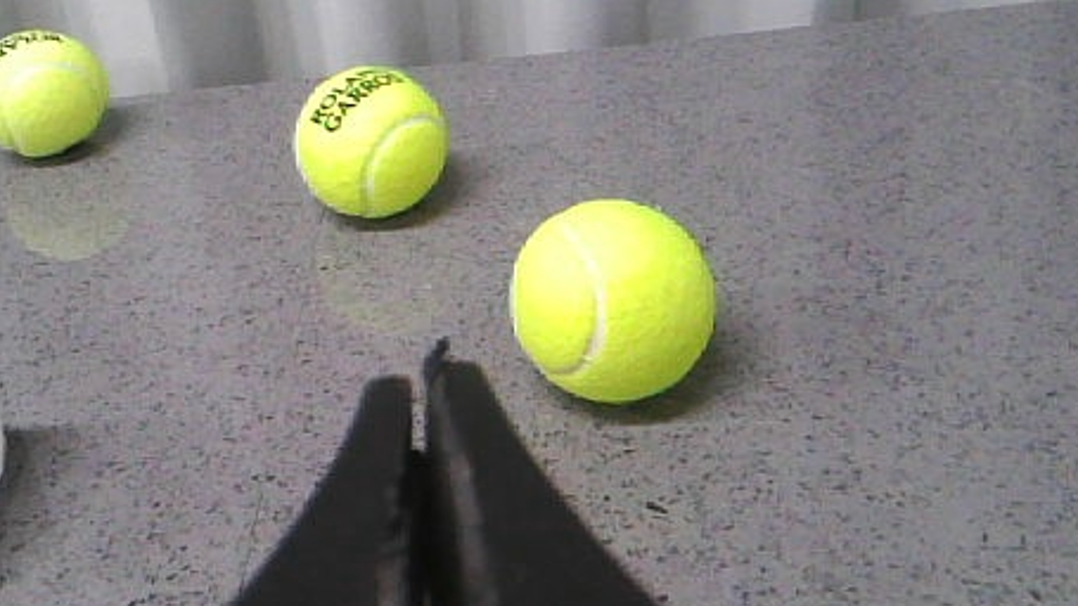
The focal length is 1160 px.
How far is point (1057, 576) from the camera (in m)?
0.31
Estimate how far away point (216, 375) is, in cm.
43.4
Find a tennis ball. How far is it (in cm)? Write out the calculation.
Position in the image: (610, 278)
Edges: (510, 300), (714, 300)
Size in the image = 714 − 510 = 204 px
Real size ≈ 6.5 cm
Depth = focal length × real size ÷ size in the image = 1160 × 6.5 ÷ 204 = 37.0 cm
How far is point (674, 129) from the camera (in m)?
0.57
